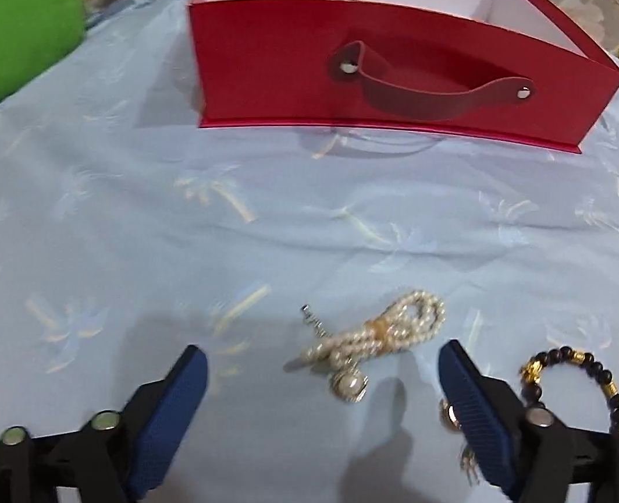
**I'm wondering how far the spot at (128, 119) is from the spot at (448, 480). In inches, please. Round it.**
12 in

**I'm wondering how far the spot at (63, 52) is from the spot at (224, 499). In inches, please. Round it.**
19 in

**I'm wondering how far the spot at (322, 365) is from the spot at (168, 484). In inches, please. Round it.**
3 in

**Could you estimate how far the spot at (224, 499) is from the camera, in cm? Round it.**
11 cm

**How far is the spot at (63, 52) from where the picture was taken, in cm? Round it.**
32 cm

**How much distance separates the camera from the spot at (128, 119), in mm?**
237 mm

